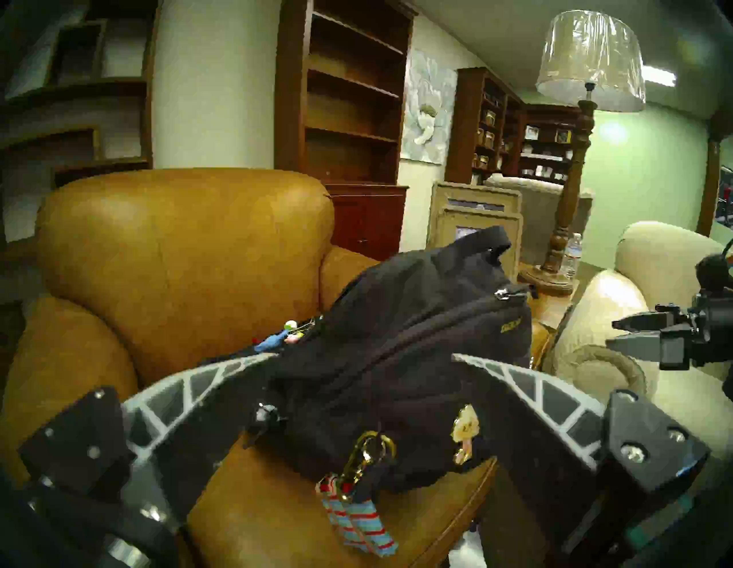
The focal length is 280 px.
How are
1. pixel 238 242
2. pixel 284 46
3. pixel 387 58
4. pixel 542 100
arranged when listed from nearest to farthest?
pixel 238 242 → pixel 284 46 → pixel 387 58 → pixel 542 100

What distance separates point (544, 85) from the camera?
772 millimetres

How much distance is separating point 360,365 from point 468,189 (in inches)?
42.97

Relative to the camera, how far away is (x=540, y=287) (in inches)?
36.73

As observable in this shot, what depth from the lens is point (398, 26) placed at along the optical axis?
5.788ft

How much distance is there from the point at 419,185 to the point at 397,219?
953 mm

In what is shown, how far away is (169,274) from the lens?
1.845 feet

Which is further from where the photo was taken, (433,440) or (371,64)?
(371,64)

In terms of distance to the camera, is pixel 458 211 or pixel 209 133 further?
pixel 209 133

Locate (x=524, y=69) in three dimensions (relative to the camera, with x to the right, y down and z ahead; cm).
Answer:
(200.3, -266.1, 297.2)

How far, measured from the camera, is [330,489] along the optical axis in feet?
0.824

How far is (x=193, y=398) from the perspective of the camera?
71mm

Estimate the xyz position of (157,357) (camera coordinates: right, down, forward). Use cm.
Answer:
(-44.5, 16.2, 54.4)

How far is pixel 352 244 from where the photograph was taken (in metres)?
1.912

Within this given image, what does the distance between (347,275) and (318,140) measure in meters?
1.461

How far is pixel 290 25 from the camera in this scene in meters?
1.348

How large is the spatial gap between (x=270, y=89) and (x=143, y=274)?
5.111 ft

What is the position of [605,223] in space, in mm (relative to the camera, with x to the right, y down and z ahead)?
(3371, -826, 3420)

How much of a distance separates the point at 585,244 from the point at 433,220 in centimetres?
397.5

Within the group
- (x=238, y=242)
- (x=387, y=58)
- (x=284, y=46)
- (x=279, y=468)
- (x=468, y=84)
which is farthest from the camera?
(x=468, y=84)

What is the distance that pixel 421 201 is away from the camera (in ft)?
9.889

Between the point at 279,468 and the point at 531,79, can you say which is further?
the point at 531,79

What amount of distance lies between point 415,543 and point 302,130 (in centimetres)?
173.8
